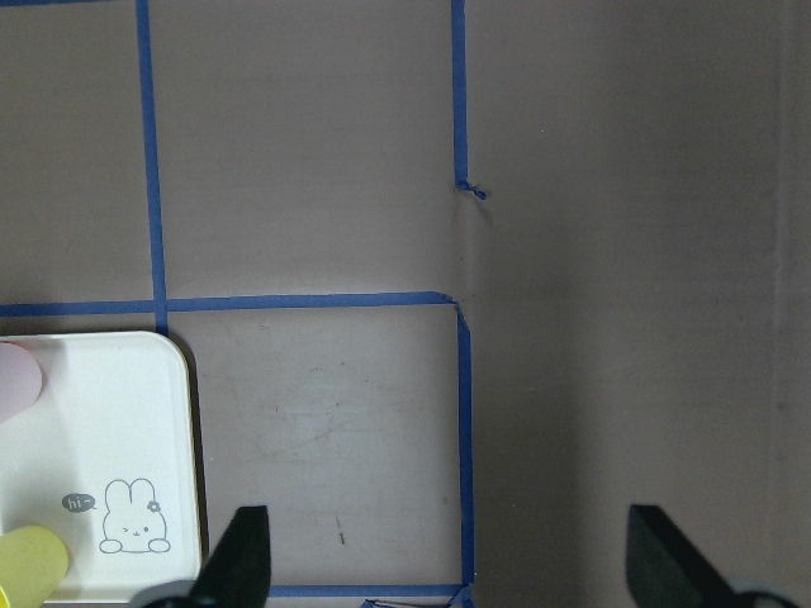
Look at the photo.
Operator: 5.7 inches forward along the gripper axis — would that still leave it short of the yellow cup at pixel column 32, row 551? (yes/no)
Robot: Yes.
Operator: What is the up/down distance the TCP must travel in the tool frame to align with the yellow cup at pixel column 32, row 551?
Robot: Down by 6 inches.
Operator: I need to line up with the yellow cup at pixel column 32, row 551. How far sideways?
Robot: Left by 12 inches.
